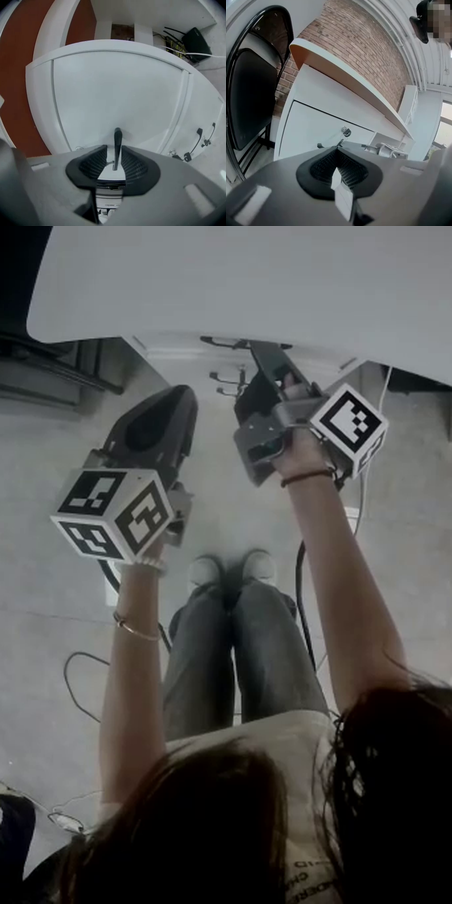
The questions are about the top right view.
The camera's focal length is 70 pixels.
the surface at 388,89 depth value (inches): 48
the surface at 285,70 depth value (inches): 20
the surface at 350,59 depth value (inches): 30
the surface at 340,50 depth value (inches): 26
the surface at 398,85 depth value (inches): 56
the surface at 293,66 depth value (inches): 21
